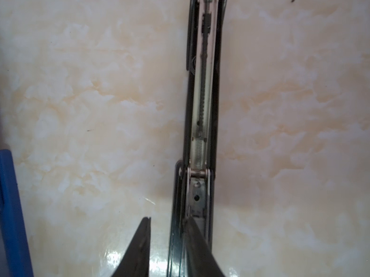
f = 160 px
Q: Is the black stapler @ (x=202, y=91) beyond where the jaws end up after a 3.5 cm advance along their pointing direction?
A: Yes
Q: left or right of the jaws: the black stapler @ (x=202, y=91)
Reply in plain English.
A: Pretty sure it's right.
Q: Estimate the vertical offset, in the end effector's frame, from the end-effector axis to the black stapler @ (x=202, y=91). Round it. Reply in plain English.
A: Moving 6 cm up aligns it.
